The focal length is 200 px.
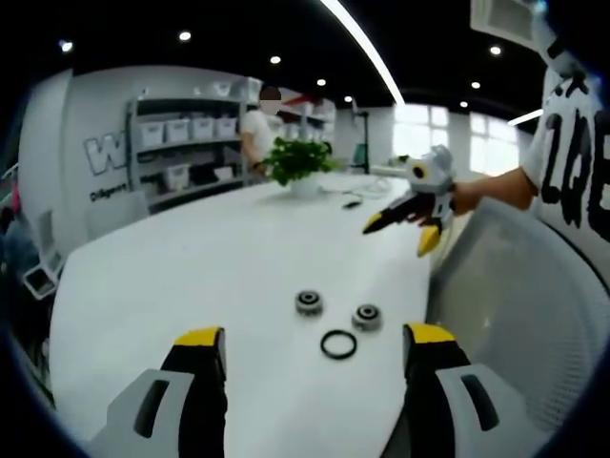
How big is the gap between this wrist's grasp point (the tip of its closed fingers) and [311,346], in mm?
137

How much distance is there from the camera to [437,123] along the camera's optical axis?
11.781ft

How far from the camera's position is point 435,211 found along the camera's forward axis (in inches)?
10.72

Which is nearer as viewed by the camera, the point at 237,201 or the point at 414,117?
the point at 237,201

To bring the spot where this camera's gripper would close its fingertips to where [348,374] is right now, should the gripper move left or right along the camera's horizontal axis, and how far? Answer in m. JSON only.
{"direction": "right", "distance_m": 0.038}

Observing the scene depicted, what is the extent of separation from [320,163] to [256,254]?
0.608 m

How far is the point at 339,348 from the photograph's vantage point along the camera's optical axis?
0.221 metres

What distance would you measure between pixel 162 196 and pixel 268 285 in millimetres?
2167

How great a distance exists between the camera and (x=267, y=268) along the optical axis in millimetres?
401

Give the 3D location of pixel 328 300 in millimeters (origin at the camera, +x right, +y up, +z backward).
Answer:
(27, -104, -309)

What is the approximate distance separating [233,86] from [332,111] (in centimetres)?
272.2

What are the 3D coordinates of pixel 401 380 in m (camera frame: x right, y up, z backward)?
(0.101, -0.163, -0.167)

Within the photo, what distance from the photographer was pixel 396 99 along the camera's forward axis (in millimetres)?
3853

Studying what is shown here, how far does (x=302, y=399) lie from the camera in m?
0.157

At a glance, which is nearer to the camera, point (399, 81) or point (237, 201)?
point (237, 201)

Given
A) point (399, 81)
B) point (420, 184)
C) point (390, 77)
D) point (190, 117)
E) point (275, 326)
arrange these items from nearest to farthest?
point (275, 326)
point (420, 184)
point (190, 117)
point (390, 77)
point (399, 81)

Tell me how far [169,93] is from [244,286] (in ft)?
10.246

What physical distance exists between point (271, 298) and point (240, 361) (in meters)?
0.128

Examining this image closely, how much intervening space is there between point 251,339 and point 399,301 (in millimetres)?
233

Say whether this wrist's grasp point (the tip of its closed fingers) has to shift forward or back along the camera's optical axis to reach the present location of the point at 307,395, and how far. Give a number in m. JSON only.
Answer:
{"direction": "forward", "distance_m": 0.046}

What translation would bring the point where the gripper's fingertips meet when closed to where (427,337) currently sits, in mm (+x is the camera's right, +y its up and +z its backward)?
(54, 8, 37)

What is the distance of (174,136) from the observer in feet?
5.315

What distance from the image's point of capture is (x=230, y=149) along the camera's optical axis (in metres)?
2.665

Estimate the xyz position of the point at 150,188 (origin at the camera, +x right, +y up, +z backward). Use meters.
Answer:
(-2.022, 0.574, -1.909)

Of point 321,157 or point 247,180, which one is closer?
point 321,157

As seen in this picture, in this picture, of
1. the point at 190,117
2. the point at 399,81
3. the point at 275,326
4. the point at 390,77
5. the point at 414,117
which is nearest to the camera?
the point at 275,326

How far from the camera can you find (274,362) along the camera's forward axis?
0.665 feet
